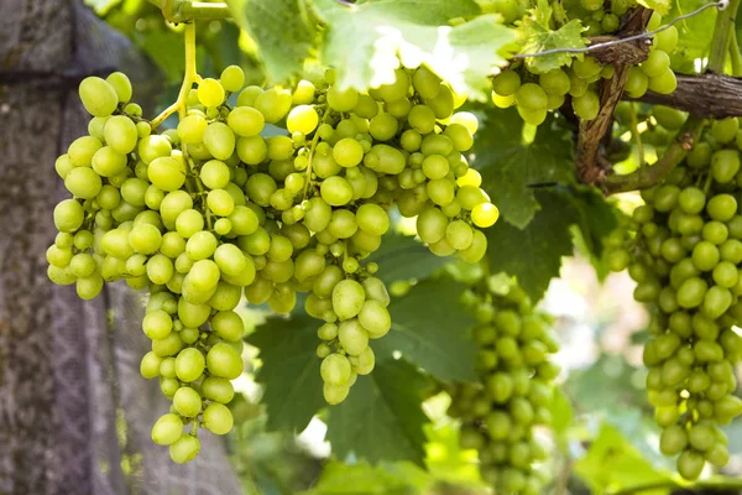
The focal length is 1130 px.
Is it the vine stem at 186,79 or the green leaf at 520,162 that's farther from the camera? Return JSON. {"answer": "green leaf"}
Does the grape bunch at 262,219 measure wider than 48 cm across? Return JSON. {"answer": false}
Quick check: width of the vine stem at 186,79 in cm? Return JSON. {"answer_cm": 0.5}
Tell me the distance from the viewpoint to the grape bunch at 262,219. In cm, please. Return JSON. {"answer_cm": 57.9}
